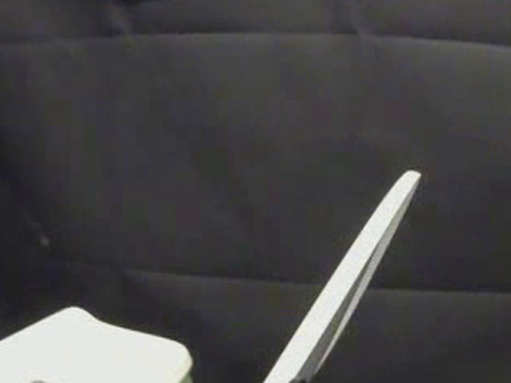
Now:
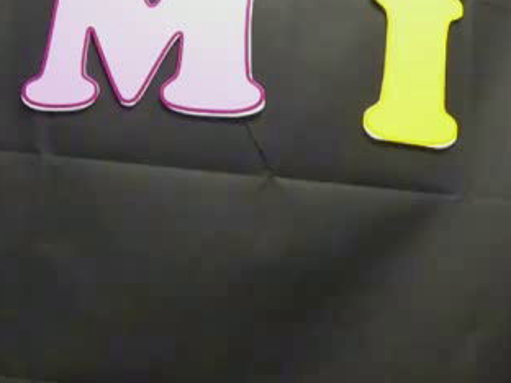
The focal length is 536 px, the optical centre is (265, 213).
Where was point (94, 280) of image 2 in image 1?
[432, 170]
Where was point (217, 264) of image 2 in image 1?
out of view
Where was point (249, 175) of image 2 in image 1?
out of view
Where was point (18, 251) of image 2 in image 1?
[346, 141]
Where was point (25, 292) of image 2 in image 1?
[354, 185]
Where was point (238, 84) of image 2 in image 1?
out of view
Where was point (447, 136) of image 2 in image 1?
out of view
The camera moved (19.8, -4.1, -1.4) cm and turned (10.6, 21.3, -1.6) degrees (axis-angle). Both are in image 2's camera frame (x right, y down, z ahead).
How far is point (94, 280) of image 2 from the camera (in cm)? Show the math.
Same point in image 1: (432, 170)
Lens distortion: too large to triangulate
Depth ≈ 72.1 cm
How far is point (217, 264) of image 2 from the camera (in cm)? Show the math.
Same point in image 1: out of view, so can't triangulate
Depth ≈ 74.1 cm
